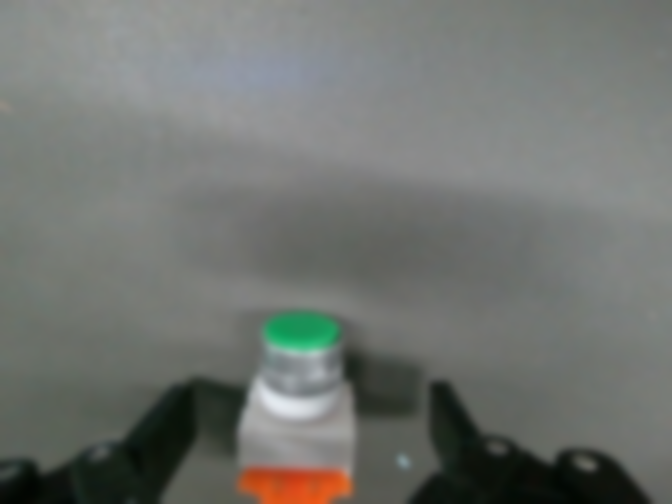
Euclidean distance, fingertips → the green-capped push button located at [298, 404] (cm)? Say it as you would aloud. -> Four centimetres
